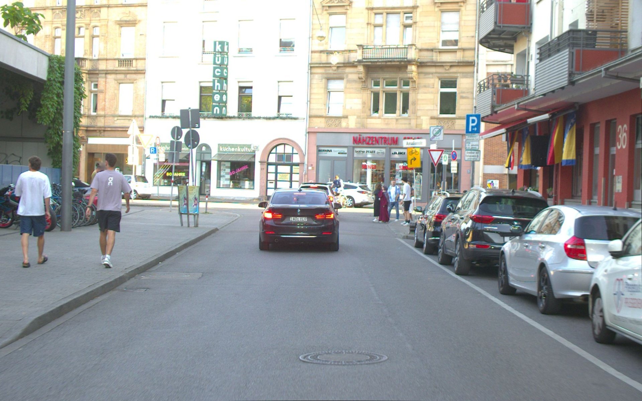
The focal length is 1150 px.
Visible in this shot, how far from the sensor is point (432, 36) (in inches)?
2690

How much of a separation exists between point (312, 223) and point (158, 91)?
173 ft

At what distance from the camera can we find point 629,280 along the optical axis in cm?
1101

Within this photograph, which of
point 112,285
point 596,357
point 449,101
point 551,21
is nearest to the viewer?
point 596,357

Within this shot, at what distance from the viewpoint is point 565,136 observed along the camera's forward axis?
110ft

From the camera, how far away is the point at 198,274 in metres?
19.7

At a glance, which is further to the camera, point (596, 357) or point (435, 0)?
point (435, 0)

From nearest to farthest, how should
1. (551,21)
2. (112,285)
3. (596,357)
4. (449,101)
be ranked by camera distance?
1. (596,357)
2. (112,285)
3. (551,21)
4. (449,101)

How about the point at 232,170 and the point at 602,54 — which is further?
the point at 232,170

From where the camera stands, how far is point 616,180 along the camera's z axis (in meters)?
29.2

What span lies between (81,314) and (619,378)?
260 inches

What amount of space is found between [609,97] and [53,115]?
1635 centimetres

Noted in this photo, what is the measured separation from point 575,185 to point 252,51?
41803 millimetres

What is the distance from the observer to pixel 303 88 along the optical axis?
7189cm

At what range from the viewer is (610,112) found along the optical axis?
2976 centimetres

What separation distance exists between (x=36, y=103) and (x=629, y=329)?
26016mm

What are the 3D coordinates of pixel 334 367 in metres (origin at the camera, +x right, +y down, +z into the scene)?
(0.13, 1.46, 9.85)

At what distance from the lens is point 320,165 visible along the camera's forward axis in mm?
71263

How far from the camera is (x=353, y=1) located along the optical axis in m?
70.2

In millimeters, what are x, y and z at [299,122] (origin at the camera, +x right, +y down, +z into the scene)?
(-1195, -4625, 71849)

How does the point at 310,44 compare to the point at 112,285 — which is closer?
the point at 112,285

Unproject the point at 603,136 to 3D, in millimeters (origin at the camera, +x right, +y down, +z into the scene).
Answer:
(7659, -1615, 30852)

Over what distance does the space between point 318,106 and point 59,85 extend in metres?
37.5
